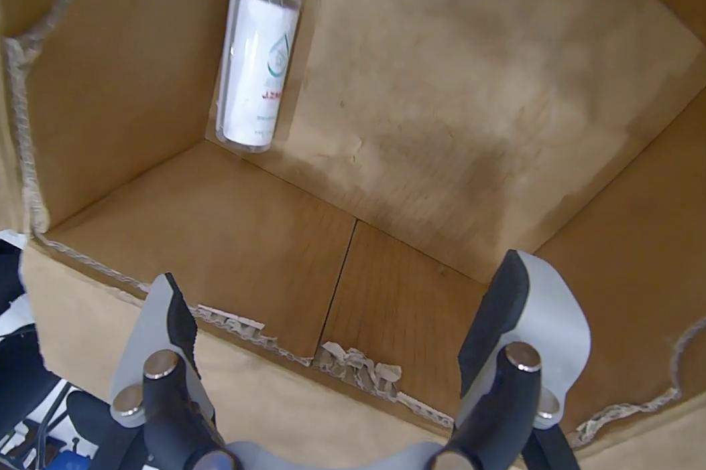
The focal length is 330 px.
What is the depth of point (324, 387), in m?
0.161
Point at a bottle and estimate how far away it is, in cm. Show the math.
Pixel: (258, 62)
Edge pixels: (228, 13), (297, 23)
Size in pixels = sqrt((297 - 228)^2 + (23 - 13)^2) = 70 px
Actual size: about 4.1 cm
Distance from the camera = focal length * actual size / size in pixels = 330 * 4.1 / 70 = 19.3 cm
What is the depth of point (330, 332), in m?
0.182
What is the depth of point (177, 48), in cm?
17.3
